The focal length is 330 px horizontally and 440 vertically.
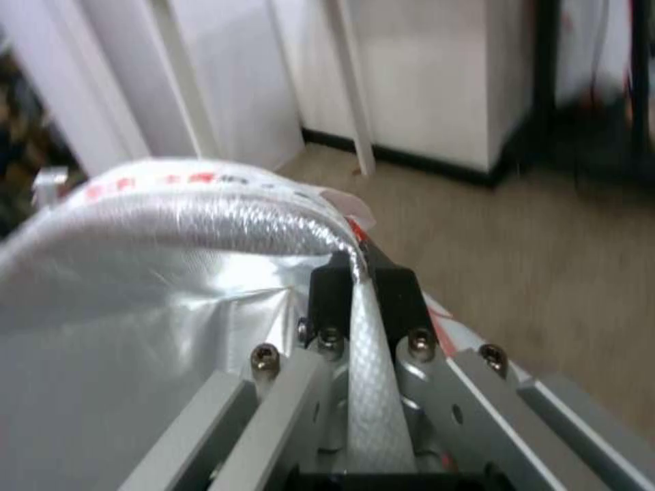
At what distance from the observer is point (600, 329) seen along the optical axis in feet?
2.010

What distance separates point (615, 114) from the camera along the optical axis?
0.870 m

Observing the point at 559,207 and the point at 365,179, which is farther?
the point at 365,179

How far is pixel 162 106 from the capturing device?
1.178 m

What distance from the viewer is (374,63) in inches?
42.08

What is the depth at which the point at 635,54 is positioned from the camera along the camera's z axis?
69.0 centimetres

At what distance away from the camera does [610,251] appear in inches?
27.92

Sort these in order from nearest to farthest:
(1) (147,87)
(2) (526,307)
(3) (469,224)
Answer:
(2) (526,307)
(3) (469,224)
(1) (147,87)

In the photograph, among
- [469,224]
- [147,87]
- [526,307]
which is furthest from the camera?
[147,87]

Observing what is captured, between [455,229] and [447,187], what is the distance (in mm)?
165

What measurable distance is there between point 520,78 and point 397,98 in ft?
1.149

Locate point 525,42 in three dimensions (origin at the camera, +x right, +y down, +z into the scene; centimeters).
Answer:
(53.7, -42.4, 89.4)

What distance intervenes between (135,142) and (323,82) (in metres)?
0.696

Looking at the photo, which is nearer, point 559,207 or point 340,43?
point 559,207

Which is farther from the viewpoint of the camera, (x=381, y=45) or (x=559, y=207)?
(x=381, y=45)

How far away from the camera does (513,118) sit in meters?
0.957

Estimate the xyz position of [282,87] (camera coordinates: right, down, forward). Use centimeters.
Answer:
(-20.2, -52.9, 144.1)

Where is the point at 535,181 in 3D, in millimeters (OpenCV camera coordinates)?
(576, -141, 916)

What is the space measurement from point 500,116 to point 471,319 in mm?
471

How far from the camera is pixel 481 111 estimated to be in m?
0.872

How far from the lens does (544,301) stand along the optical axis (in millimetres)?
683

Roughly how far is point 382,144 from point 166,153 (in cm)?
79.5

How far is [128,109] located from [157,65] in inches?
7.68
